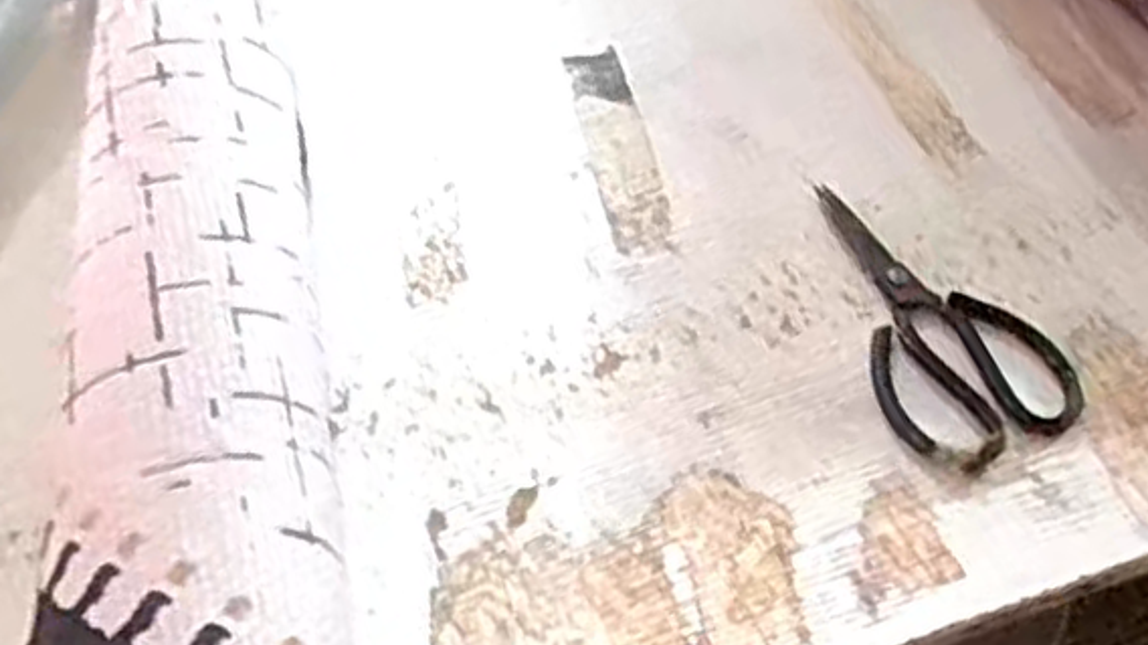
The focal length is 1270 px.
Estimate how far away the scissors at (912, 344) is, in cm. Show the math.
Edge pixels: (823, 215), (1084, 392)
Physical size across the view ~ 18.3 cm
Apparent size = sqrt((1084 - 823)**2 + (392 - 215)**2) = 315 px
Distance = focal length * physical size / apparent size = 1270 * 18.3 / 315 = 73.8 cm
